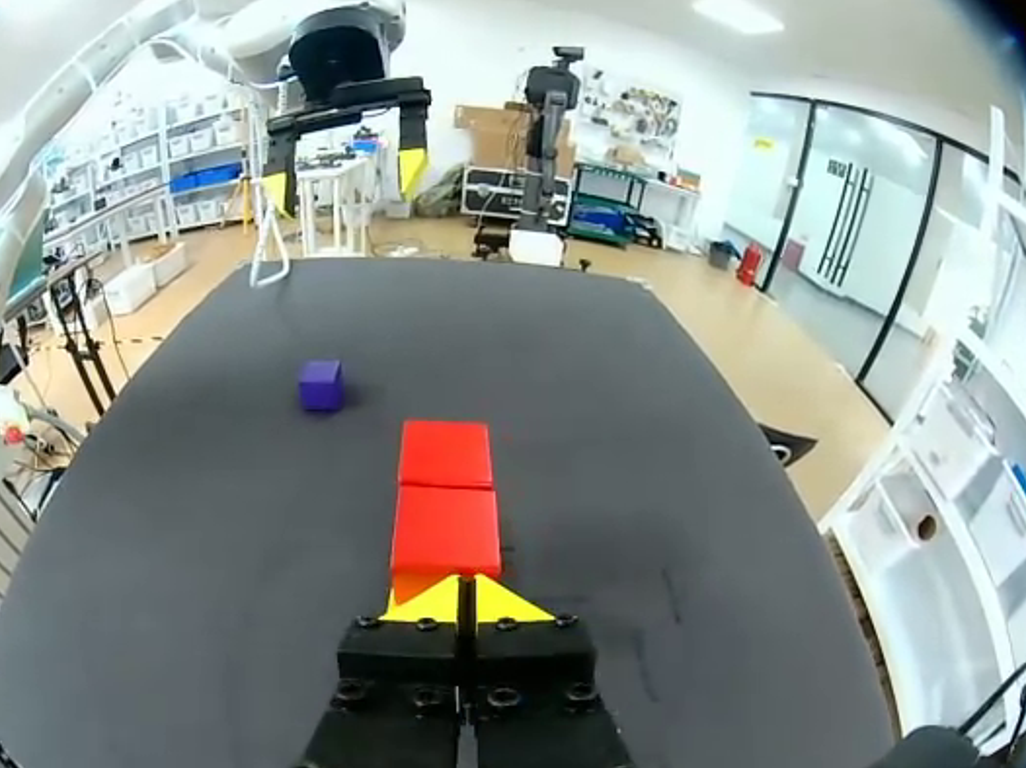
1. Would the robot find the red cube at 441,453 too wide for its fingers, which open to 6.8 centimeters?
no
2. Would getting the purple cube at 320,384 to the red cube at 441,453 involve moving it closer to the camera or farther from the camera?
closer
